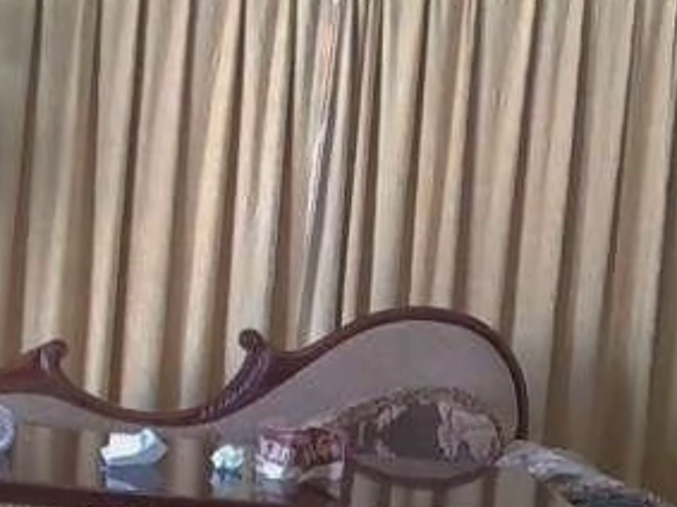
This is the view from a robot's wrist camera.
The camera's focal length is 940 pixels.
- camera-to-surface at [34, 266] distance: 10.6 feet.
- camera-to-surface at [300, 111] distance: 10.8 feet.
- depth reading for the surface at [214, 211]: 10.6 feet.
